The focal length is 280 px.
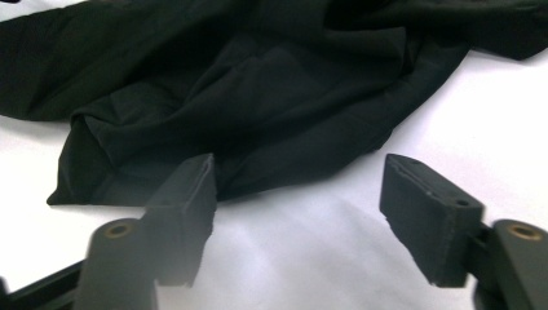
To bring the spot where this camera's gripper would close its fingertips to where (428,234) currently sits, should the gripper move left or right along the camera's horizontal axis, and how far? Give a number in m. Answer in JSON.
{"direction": "right", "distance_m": 0.029}

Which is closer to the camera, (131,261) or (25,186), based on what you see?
(131,261)

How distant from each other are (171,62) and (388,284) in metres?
0.132

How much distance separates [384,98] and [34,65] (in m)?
0.173

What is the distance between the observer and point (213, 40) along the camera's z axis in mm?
127

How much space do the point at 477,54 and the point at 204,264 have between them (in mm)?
205

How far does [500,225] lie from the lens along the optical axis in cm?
6.0

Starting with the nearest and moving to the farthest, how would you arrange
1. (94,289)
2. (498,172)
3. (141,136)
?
(94,289) → (141,136) → (498,172)

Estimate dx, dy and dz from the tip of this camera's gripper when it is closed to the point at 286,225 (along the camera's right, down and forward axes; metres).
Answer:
(-0.003, 0.024, 0.010)

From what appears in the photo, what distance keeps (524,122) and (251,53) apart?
0.493ft

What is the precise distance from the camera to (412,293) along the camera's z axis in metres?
0.107

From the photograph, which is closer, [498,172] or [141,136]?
[141,136]

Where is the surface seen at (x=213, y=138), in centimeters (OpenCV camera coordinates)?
(-2.2, -0.6, 10.5)

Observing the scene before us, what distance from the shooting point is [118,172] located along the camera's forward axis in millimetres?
104

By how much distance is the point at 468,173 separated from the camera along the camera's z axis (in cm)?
13.4

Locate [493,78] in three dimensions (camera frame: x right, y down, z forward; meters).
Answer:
(0.134, -0.047, 0.170)

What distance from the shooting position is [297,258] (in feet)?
0.377

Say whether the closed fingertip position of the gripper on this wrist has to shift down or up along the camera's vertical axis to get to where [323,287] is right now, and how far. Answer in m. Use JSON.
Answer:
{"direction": "down", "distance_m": 0.045}

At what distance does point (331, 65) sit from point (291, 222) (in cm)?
7.1

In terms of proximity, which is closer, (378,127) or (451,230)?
(451,230)

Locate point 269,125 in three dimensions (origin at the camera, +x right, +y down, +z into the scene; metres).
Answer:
(-0.002, -0.011, 0.108)

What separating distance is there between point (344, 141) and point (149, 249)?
0.077m

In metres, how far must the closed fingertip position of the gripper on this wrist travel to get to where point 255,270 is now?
0.043

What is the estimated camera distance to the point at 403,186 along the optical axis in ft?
0.254

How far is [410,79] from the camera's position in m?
0.140

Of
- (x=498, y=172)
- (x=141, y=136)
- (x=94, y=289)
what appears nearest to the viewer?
(x=94, y=289)

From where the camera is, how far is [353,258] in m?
0.114
